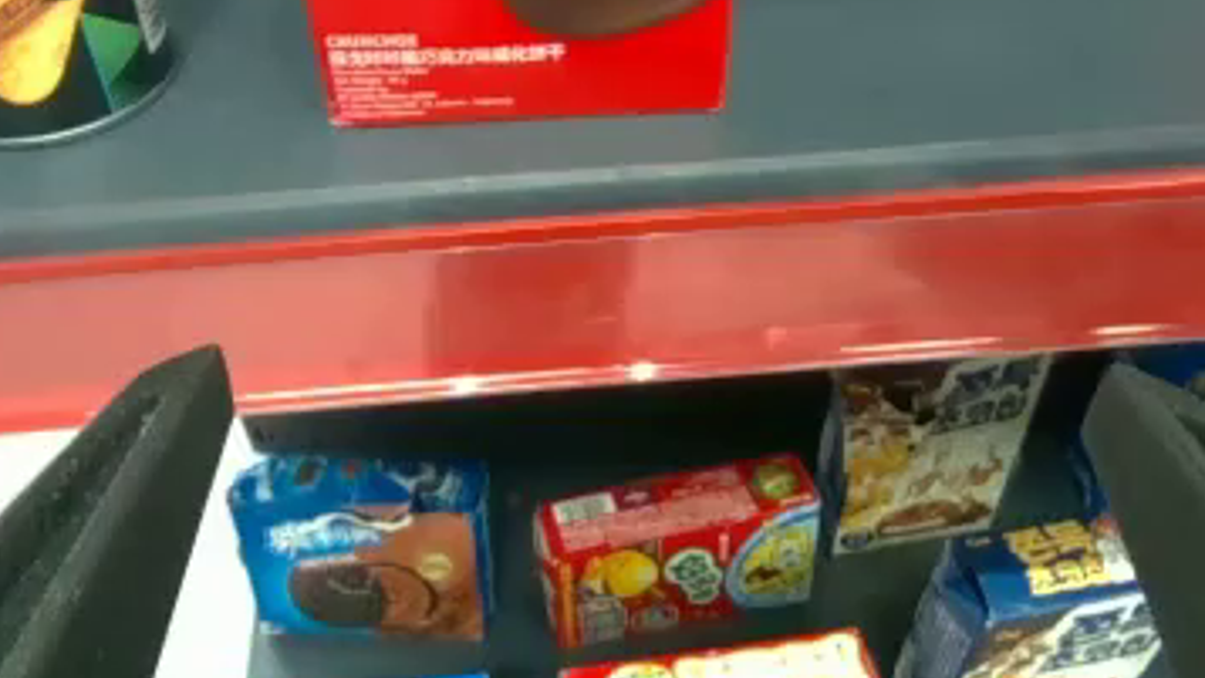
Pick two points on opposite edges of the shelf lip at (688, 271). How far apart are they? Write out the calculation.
Physical span ≈ 3.9 cm
Opposite edges: (684, 210), (697, 375)
Span in pixels = √((697 − 684)² + (375 − 210)²) = 166 px
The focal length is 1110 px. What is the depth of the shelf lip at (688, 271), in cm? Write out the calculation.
Distance = focal length × physical span / span in pixels = 1110 × 3.9 / 166 = 26.1 cm
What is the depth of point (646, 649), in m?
0.624
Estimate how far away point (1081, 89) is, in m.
0.271
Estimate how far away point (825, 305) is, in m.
0.258
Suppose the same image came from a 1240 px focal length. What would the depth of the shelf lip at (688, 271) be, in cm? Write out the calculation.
Distance = focal length × physical span / span in pixels = 1240 × 3.9 / 166 = 29.1 cm
